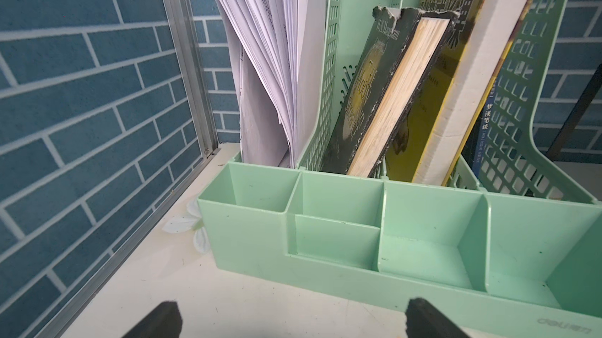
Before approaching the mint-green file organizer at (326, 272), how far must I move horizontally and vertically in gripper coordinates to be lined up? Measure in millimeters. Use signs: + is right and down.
31, 89
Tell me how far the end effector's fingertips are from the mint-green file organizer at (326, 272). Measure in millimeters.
130
